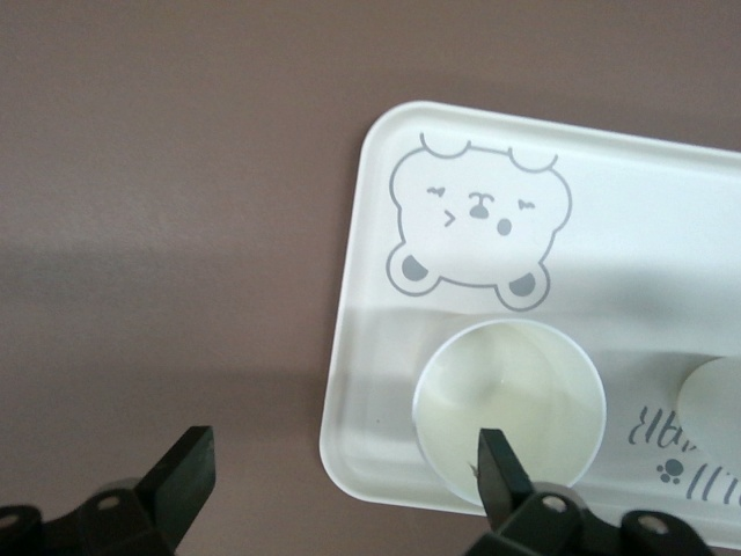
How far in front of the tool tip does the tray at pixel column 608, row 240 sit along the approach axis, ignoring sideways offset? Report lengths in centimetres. About 9.8 centimetres along the axis.
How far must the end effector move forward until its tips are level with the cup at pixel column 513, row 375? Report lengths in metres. The cup at pixel column 513, row 375 is 0.094 metres ahead.
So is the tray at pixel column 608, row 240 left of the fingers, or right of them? Right!
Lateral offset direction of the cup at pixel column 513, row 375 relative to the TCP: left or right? Confirmed: right.
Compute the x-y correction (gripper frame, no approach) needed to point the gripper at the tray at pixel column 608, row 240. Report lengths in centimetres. It's 14.4 centimetres to the right and 7.8 centimetres up in the gripper's frame.
